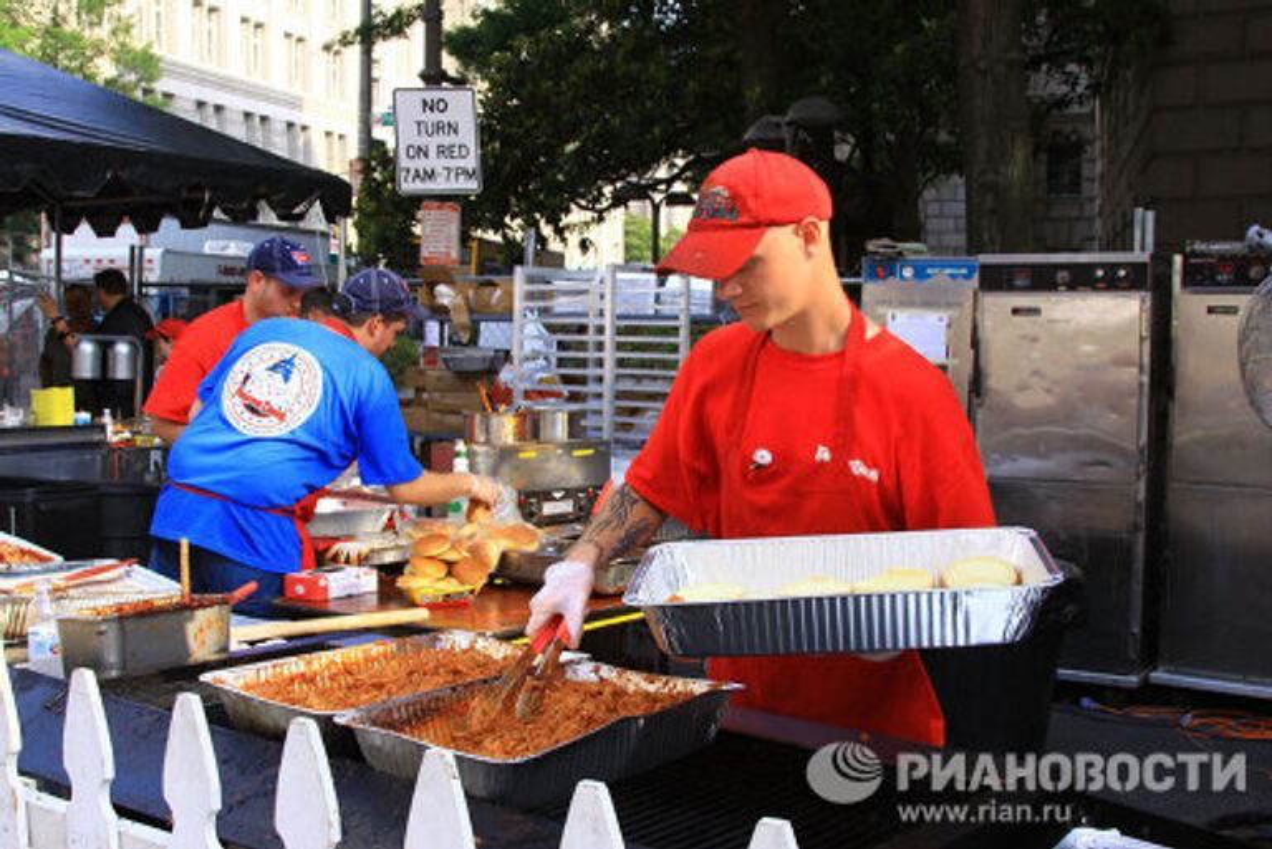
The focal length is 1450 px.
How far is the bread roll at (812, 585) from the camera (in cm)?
240.6
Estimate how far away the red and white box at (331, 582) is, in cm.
484.8
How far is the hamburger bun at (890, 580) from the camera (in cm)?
246.3
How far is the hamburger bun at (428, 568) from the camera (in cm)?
500.8
